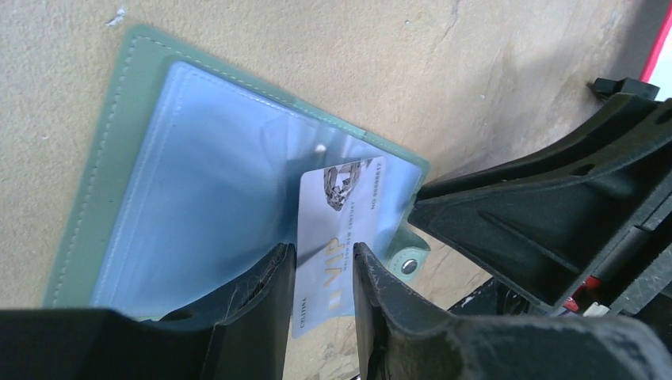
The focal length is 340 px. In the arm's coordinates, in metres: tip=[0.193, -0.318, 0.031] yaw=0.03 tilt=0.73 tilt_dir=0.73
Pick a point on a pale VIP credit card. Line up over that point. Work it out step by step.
Pale VIP credit card: pixel (339, 191)
Going straight down, the gripper lands at: (315, 243)
Gap right in the picture ≈ 0.016 m
Gap up in the picture ≈ 0.021 m
Picture right, in the arm's axes = (cos(yaw), sin(yaw)) = (cos(0.03), sin(0.03)) = (1.000, 0.030)
Picture up, in the arm's axes = (-sin(yaw), cos(yaw)) = (-0.030, 1.000)
Move = gap right × picture right + gap up × picture up = 0.016 × (1.000, 0.030) + 0.021 × (-0.030, 1.000) = (0.015, 0.021) m
Target = tip + move = (0.193, -0.318) + (0.015, 0.021) = (0.208, -0.297) m
Length of the move = √(0.015² + 0.021²) = 0.026 m
Lined up before moving (within 0.02 m)? 0.026 ≥ 0.02, so no
